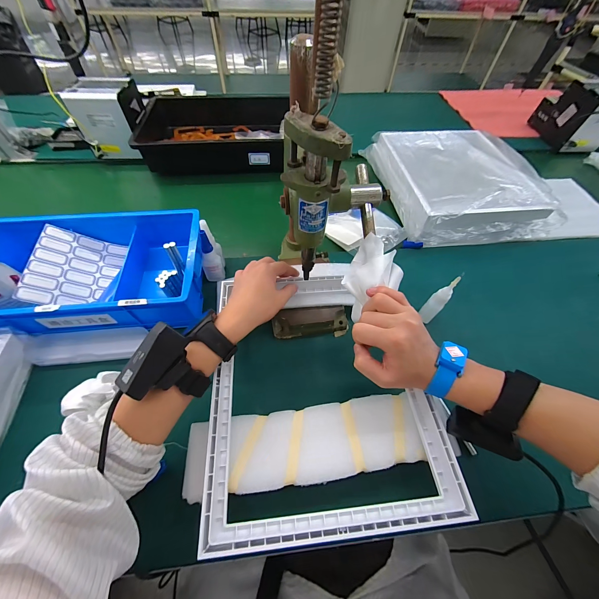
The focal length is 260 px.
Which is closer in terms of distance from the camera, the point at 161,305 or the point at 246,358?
the point at 161,305

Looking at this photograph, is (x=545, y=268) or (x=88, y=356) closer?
(x=88, y=356)

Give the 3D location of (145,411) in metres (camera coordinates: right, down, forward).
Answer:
(-0.155, 0.113, 0.262)

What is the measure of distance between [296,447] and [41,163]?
977mm

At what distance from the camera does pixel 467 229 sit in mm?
530

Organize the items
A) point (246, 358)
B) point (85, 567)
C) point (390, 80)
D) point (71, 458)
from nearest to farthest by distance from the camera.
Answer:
1. point (85, 567)
2. point (71, 458)
3. point (246, 358)
4. point (390, 80)

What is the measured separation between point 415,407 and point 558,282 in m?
0.425

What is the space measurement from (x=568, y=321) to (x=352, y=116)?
108.6 centimetres

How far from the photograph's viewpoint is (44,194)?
80.8 cm

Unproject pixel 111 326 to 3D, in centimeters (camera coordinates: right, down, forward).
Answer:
(-29.3, 4.2, 40.4)

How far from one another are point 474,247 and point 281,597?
27.36 inches

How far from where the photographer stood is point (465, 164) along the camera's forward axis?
2.013 feet

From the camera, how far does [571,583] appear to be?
705mm

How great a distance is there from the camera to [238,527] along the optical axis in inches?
10.51

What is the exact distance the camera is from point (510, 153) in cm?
60.2

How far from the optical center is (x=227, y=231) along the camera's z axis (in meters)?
0.612

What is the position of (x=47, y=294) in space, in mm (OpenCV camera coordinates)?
(-384, -8, 396)

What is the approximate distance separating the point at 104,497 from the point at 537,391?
414 mm

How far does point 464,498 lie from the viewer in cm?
27.0

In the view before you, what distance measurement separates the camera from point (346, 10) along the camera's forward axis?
1804mm

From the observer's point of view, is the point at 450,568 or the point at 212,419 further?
the point at 450,568

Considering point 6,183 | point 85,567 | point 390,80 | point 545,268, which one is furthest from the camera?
point 390,80

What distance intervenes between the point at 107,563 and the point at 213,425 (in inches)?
4.96
